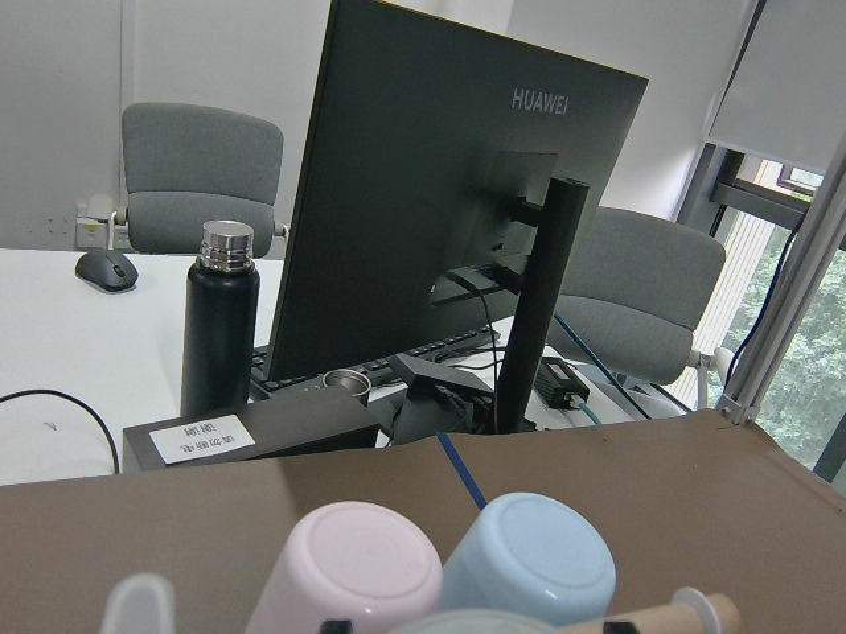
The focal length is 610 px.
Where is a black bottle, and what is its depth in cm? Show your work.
Pixel: (221, 300)
Opposite edges: (185, 317), (253, 320)
Size in the image = √((253 - 185)² + (320 - 317)²) = 68 px
Real size ≈ 6.7 cm
Depth = focal length × real size / size in the image = 610 × 6.7 / 68 = 60.1 cm
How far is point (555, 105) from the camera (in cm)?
63.1
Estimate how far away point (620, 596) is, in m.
0.44
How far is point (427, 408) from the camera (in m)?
0.71
